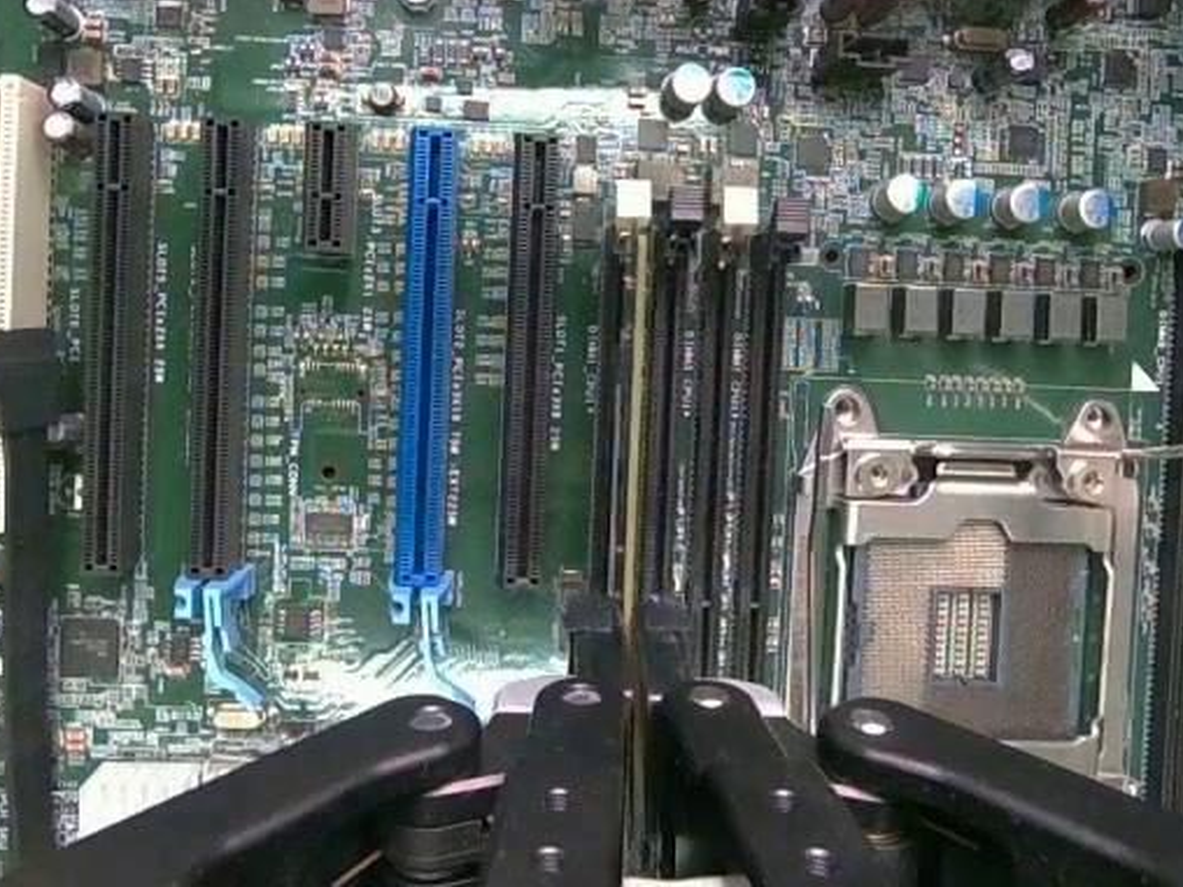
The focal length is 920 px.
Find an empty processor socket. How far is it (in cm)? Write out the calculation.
Position in the image: (969, 620)
Endpoints: (790, 568), (1134, 590)
Size in pixels = sqrt((1134 - 790)**2 + (590 - 568)**2) = 345 px
Real size ~ 7.6 cm
Depth = focal length * real size / size in pixels = 920 * 7.6 / 345 = 20.3 cm
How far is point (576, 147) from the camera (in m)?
0.189
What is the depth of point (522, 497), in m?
0.185
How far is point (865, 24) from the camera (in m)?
0.191
